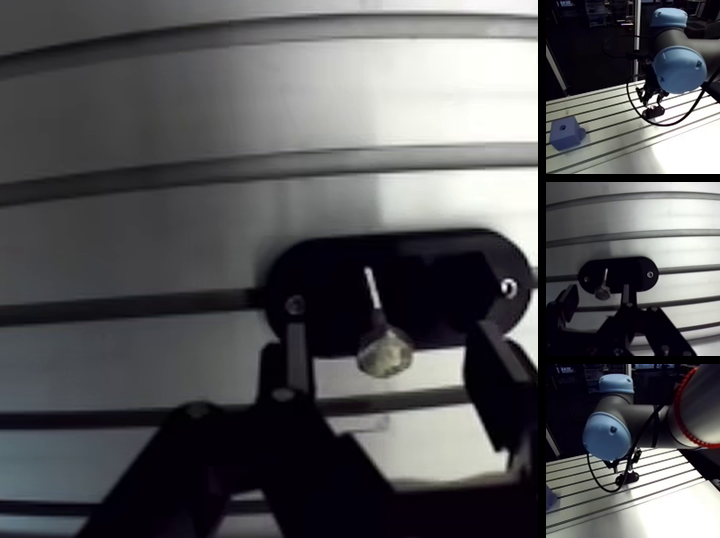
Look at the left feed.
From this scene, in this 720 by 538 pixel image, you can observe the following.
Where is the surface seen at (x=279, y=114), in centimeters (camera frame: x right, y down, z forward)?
(0.4, -5.6, 21.7)

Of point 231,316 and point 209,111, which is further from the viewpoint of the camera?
point 231,316

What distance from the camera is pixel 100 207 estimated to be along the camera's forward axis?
0.23 meters

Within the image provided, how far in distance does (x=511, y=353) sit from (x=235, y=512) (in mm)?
166

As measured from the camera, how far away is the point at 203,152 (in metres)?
0.22

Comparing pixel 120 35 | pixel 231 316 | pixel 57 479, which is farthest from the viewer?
pixel 57 479

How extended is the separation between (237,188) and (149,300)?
59mm

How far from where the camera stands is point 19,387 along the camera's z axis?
0.816ft

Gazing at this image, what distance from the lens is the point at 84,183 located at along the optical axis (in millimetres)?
230

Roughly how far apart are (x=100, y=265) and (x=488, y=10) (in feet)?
0.58

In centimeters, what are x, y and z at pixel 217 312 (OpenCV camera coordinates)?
(-2.0, 1.7, 23.9)

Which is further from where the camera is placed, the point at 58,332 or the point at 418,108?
the point at 58,332

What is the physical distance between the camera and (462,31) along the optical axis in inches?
8.32

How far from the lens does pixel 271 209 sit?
0.744 feet

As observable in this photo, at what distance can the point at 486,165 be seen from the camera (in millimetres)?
224

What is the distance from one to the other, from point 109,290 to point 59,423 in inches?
2.83

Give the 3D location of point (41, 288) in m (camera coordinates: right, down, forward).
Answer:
(-0.092, 0.008, 0.236)

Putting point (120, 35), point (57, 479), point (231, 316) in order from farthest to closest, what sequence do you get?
point (57, 479), point (231, 316), point (120, 35)

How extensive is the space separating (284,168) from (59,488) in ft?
0.58

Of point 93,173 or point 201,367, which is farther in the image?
point 201,367

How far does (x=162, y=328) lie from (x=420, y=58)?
0.14m

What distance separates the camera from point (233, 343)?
242 millimetres

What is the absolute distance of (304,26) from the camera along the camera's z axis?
0.21 metres
